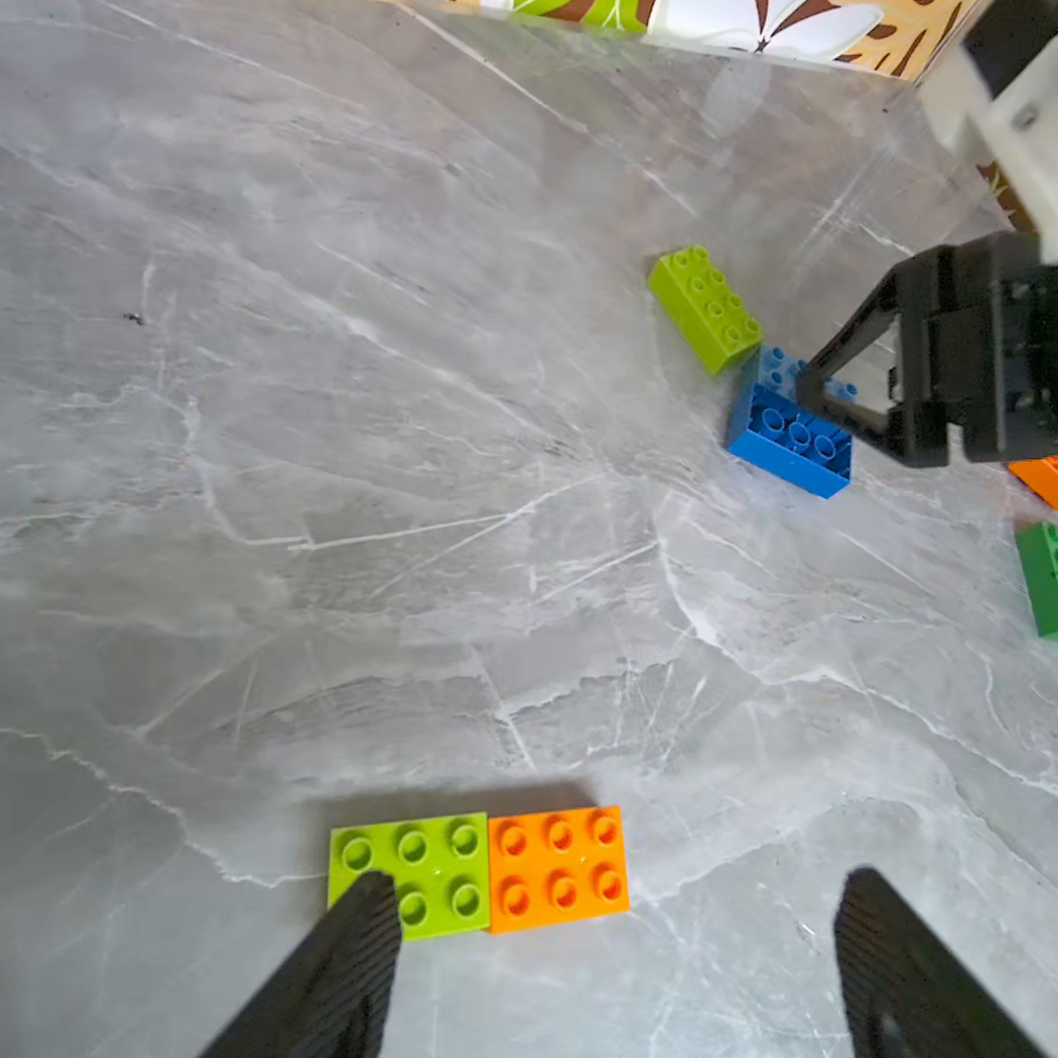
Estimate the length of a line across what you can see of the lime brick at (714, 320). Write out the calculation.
True size ≈ 6.7 cm
Edges: (668, 254), (742, 360)
Size in pixels = √((742 - 668)² + (360 - 254)²) = 129 px
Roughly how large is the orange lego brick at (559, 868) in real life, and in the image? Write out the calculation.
True size ≈ 4.6 cm
Edges: (490, 876), (624, 862)
Size in pixels = √((624 - 490)² + (876 - 862)²) = 135 px
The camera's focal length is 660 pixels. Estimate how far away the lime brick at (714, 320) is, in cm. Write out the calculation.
Depth = focal length × true size / size in pixels = 660 × 6.7 / 129 = 34.3 cm
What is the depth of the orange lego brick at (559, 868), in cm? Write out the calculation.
Depth = focal length × true size / size in pixels = 660 × 4.6 / 135 = 22.5 cm
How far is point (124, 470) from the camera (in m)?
0.233
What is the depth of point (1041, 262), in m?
0.220
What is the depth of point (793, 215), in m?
0.458
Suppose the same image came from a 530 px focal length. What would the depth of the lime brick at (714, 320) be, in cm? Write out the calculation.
Depth = focal length × true size / size in pixels = 530 × 6.7 / 129 = 27.5 cm
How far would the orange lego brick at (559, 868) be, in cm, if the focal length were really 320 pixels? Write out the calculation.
Depth = focal length × true size / size in pixels = 320 × 4.6 / 135 = 10.9 cm
